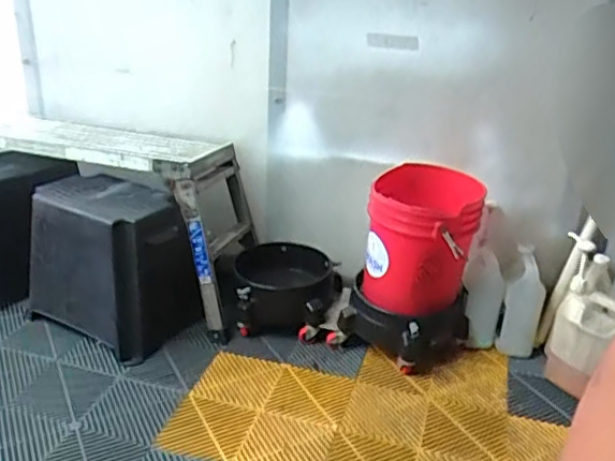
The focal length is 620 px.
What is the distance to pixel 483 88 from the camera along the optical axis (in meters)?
1.815

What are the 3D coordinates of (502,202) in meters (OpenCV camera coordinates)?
(0.566, -0.082, 1.808)

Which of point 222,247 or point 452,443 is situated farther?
point 222,247

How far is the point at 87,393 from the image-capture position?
1.565m

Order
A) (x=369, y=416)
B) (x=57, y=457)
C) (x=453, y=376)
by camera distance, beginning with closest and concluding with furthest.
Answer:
(x=57, y=457), (x=369, y=416), (x=453, y=376)

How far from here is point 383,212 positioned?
5.204 ft

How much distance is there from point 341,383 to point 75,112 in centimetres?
138.3

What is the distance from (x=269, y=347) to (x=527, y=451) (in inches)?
28.97

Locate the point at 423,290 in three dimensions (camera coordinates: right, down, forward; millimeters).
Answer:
(298, 153, 1602)

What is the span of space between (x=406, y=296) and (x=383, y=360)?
0.245m

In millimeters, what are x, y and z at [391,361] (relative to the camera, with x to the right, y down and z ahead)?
(232, 364, 1728)

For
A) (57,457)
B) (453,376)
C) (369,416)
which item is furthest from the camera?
(453,376)

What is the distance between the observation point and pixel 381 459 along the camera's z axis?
1423 millimetres

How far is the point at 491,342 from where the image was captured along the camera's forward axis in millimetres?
1803

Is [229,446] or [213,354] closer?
[229,446]

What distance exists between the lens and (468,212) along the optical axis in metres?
1.591

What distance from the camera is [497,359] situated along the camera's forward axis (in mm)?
1799

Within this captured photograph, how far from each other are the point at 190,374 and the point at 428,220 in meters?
0.795

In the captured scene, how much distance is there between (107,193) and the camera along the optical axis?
1.712 meters

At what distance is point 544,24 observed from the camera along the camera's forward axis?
169.2 centimetres

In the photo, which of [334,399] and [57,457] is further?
[334,399]

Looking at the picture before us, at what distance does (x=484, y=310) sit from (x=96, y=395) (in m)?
1.076

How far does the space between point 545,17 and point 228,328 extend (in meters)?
1.241
